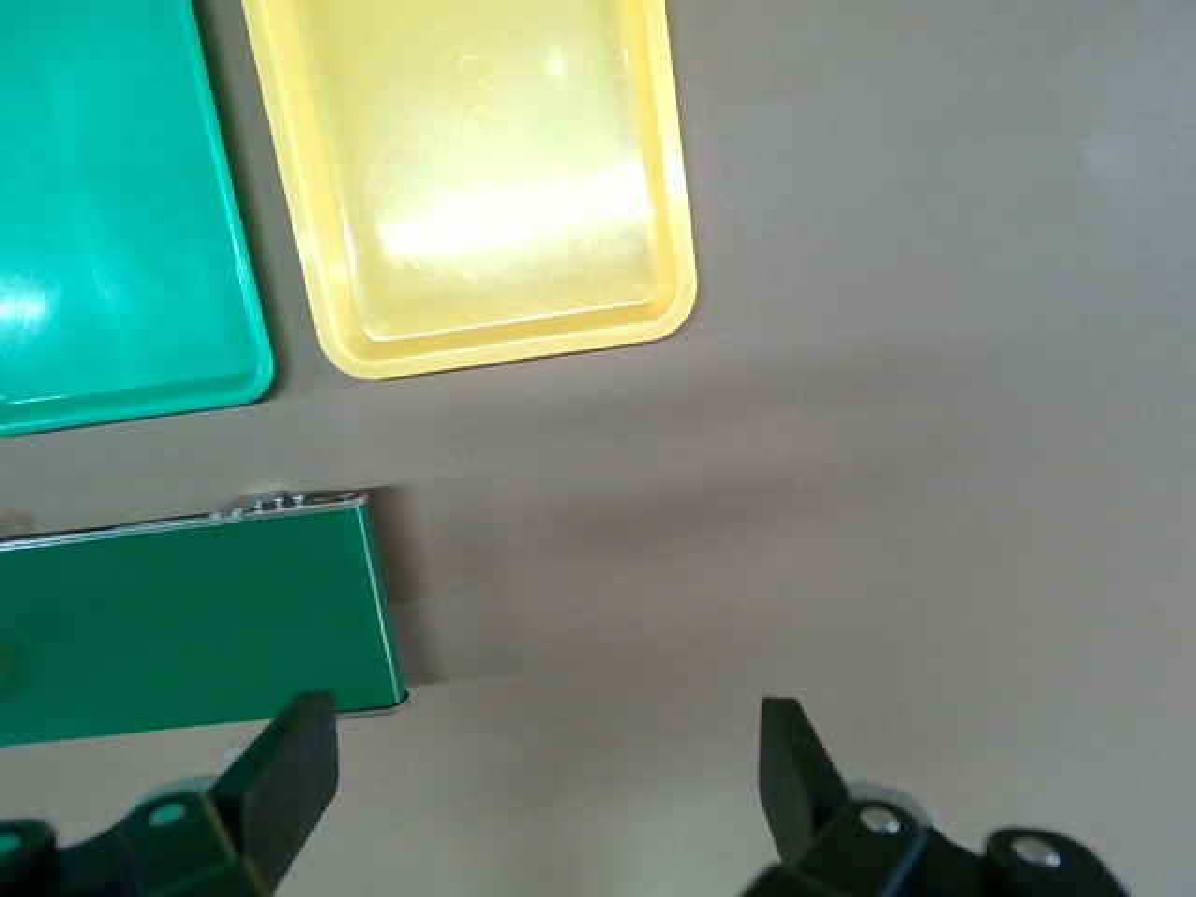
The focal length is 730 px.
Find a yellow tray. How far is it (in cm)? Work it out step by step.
Location: (488, 169)
Opposite edges: (287, 193), (680, 144)
Span in pixels = √((680 − 287)² + (193 − 144)²) = 396 px
True span ≈ 26.4 cm
Depth = focal length × true span / span in pixels = 730 × 26.4 / 396 = 48.7 cm
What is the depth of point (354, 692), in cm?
51.7
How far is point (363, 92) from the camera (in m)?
0.490
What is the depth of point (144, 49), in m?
0.487
